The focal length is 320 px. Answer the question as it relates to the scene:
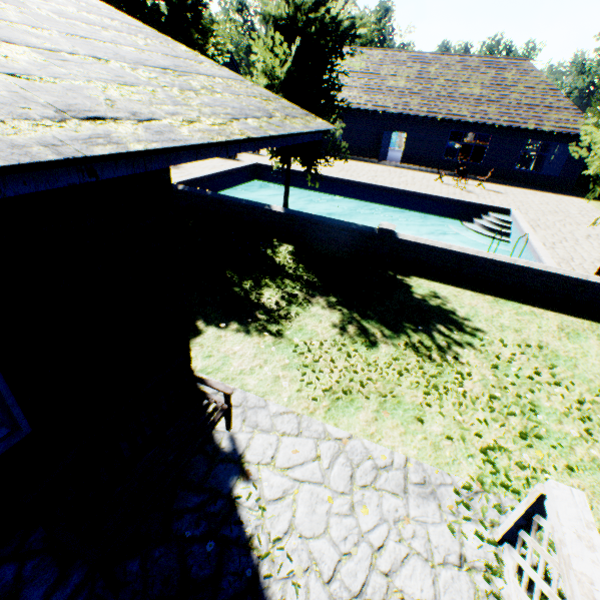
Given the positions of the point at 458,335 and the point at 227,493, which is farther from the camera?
the point at 458,335

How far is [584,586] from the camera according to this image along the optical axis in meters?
2.18

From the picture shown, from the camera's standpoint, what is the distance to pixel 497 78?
23525mm

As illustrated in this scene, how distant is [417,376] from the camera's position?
5239 millimetres

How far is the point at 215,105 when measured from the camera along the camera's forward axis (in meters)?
2.09

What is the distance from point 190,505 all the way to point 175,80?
12.6 ft

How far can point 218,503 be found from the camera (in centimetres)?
342

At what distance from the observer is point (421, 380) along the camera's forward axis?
5.23 meters

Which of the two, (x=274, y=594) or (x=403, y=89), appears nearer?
(x=274, y=594)

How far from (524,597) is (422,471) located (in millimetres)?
1323

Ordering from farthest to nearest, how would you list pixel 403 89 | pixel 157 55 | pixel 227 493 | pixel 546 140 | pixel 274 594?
1. pixel 403 89
2. pixel 546 140
3. pixel 227 493
4. pixel 274 594
5. pixel 157 55

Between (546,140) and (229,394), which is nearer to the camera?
(229,394)

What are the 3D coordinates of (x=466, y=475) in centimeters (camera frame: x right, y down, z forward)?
(204, 215, 393)

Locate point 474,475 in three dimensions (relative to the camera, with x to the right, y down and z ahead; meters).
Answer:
(2.14, 2.15, 3.94)

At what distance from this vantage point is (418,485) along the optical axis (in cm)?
377

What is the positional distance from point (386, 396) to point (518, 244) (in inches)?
481

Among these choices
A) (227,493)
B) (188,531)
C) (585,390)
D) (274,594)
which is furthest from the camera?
(585,390)

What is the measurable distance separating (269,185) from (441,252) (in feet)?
47.4

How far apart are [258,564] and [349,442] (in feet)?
5.43

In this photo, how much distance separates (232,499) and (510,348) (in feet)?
18.5

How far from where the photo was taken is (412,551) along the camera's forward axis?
126 inches

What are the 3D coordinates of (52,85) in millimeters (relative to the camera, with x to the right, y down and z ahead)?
(-1026, -890, 1332)

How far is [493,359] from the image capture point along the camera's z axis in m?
5.86
